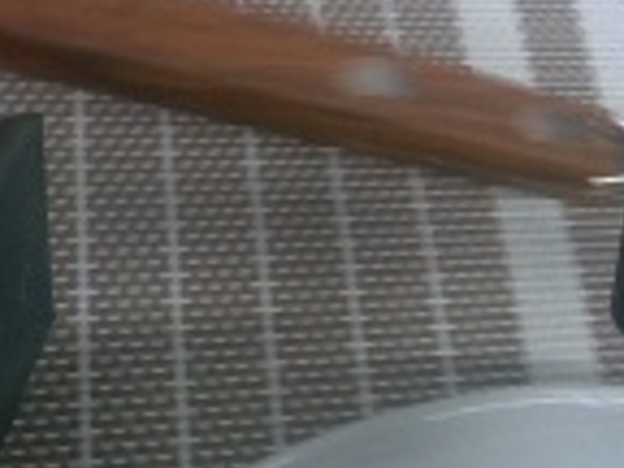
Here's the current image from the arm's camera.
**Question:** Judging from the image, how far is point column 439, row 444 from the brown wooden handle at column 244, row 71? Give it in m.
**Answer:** That's roughly 0.060 meters.

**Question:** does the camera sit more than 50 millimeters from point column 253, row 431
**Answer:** yes

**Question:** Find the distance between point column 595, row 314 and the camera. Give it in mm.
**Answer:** 146 millimeters.

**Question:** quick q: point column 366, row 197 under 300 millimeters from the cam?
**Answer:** yes

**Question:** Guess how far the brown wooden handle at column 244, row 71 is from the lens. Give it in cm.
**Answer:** Around 14.0 centimeters.

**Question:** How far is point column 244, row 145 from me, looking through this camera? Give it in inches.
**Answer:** It's about 5.6 inches away.

